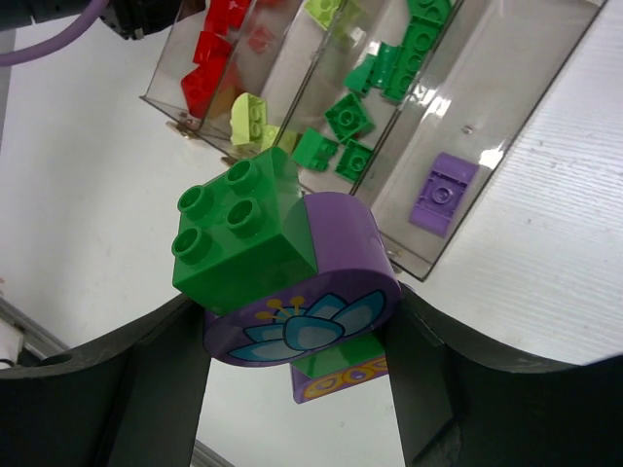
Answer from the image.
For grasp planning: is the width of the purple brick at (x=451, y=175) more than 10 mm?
Yes.
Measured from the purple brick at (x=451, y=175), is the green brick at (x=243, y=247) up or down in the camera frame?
Down.
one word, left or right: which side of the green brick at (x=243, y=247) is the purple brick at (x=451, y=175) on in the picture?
Right.
